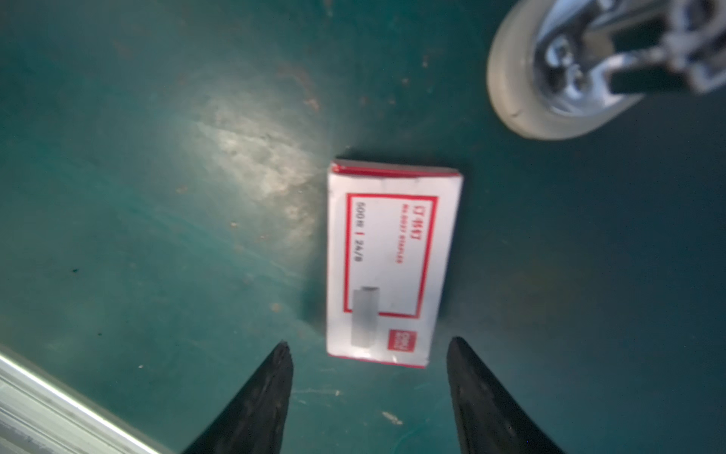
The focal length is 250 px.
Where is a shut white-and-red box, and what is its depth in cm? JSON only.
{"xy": [388, 263], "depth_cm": 8.2}
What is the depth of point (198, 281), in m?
0.104
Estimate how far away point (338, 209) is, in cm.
7.7
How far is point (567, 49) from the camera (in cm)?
6.4
